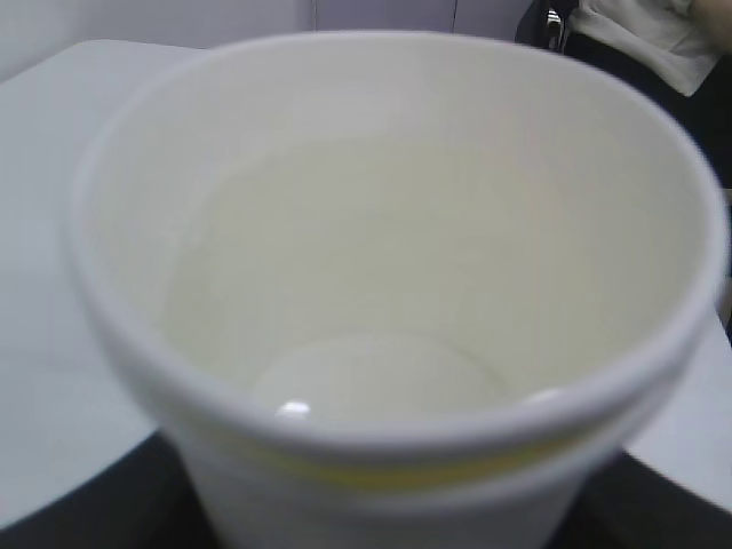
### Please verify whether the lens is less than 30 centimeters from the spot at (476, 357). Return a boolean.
true

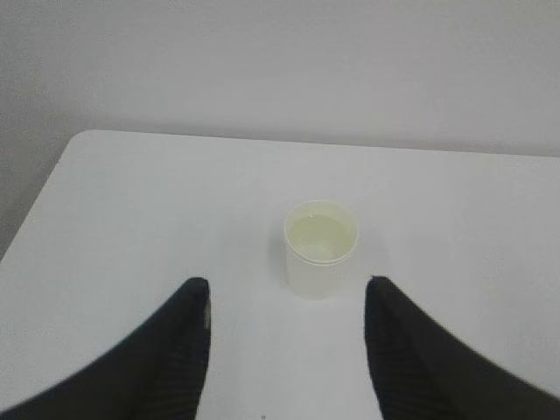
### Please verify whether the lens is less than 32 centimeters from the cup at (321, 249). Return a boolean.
false

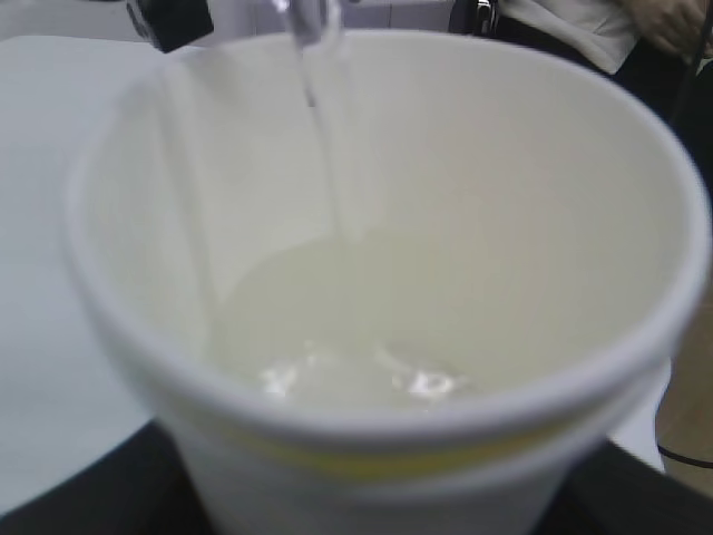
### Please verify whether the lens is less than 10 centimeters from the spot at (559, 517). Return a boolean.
true

